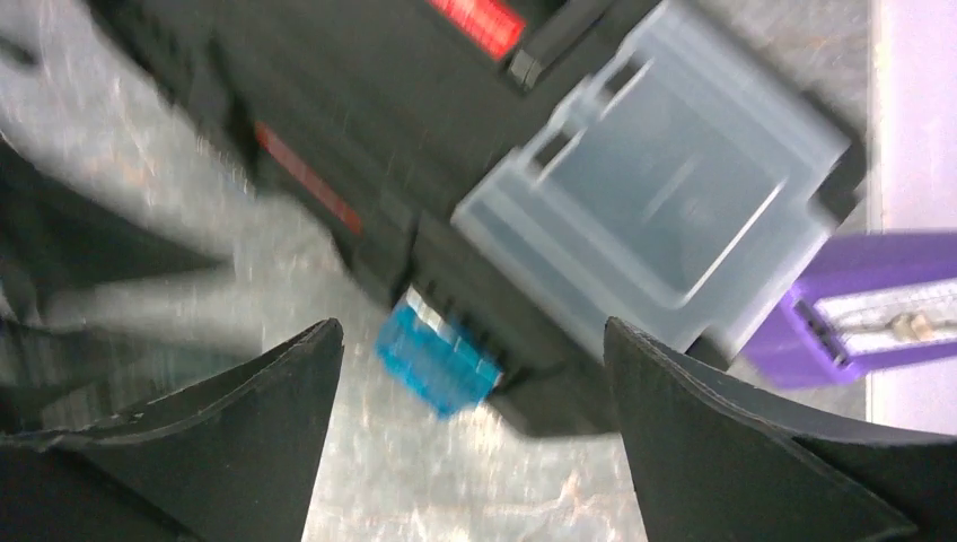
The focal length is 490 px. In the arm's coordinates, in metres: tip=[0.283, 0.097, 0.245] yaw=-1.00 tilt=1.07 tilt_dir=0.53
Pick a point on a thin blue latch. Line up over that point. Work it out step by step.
Thin blue latch: at (449, 373)
Spot straight below the gripper: (462, 342)
Offset right in the image: about -0.006 m
Offset up in the image: about -0.015 m
Image right, in the arm's axes = (cos(yaw), sin(yaw)) = (cos(-1.00), sin(-1.00)) = (0.540, -0.841)
Image up, in the arm's axes = (-sin(yaw), cos(yaw)) = (0.841, 0.540)
Move = offset right * image right + offset up * image up = -0.006 * (0.540, -0.841) + (-0.015) * (0.841, 0.540) = (-0.016, -0.003) m
Goal = tip + move = (0.283, 0.097) + (-0.016, -0.003) = (0.267, 0.094) m
Distance to move = sqrt((-0.016)^2 + (-0.003)^2) = 0.016 m
Lined up before moving (within 0.02 m)? 0.016 < 0.02, so yes
